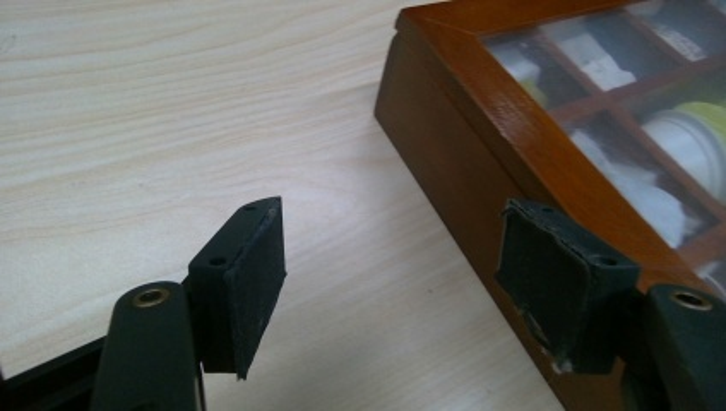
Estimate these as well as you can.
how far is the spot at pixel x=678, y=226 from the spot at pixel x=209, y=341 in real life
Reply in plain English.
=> Approximately 14.7 cm.
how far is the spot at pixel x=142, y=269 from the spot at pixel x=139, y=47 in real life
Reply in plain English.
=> Approximately 13.2 cm.
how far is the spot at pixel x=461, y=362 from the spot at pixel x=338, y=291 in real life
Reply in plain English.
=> Approximately 5.5 cm.
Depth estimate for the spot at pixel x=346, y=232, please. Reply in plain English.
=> Estimated at 16.4 cm.
